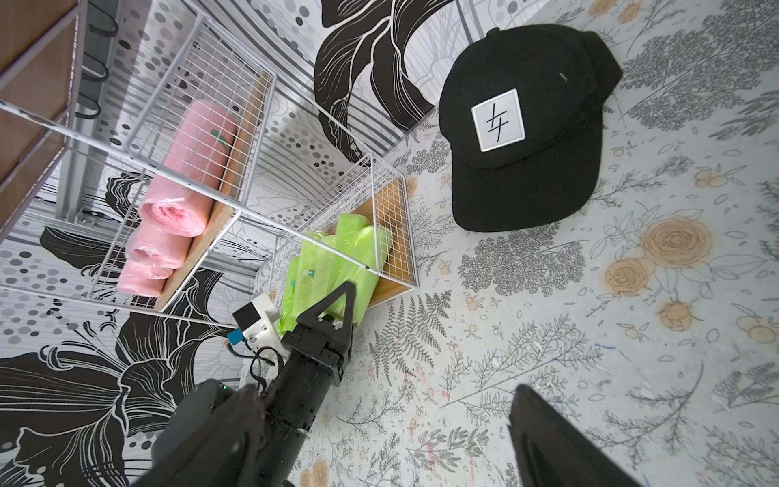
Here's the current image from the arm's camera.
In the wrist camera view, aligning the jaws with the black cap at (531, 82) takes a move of 14.4 cm right and 10.1 cm up.
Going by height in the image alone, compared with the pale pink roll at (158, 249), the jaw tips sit lower.
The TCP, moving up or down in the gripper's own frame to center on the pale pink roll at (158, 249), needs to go 3.9 cm down.
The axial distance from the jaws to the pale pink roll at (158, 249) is 17.7 cm.
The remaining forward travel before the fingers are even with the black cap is 25.1 cm.
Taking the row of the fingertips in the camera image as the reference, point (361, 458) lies below it.
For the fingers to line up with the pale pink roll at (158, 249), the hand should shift 22.9 cm left.
